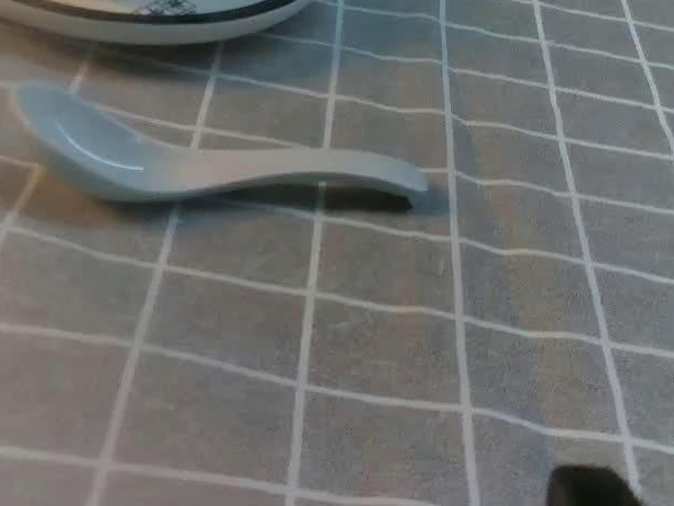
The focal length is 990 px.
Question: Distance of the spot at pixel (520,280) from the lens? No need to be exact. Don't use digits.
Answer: Thirty-four centimetres.

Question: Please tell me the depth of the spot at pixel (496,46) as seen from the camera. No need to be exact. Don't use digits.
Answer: Forty-six centimetres.

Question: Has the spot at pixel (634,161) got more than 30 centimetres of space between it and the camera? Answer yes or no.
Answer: Yes.

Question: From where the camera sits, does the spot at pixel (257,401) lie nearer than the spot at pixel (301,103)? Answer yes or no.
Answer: Yes.

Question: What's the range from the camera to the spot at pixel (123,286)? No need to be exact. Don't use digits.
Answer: Thirty centimetres.

